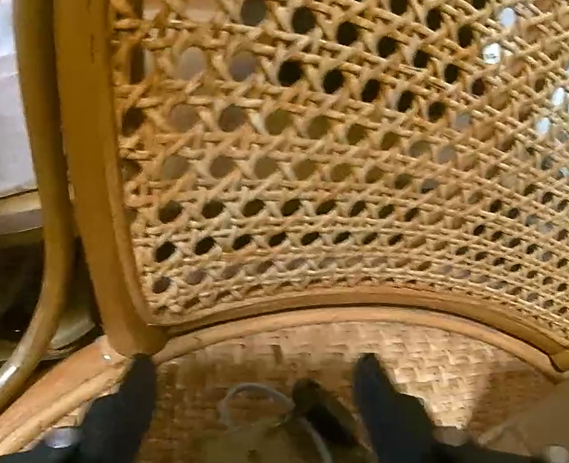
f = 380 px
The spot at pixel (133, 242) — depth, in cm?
The spot at pixel (133, 242) sits about 10.9 cm away.
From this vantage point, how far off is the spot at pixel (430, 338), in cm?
Its depth is about 19.2 cm.
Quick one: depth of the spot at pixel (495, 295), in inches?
That's 7.5 in.
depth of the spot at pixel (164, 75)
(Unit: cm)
Approximately 8.5 cm.
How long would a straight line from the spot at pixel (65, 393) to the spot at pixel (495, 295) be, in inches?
I get 8.5 in.
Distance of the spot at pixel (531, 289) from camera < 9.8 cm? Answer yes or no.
no
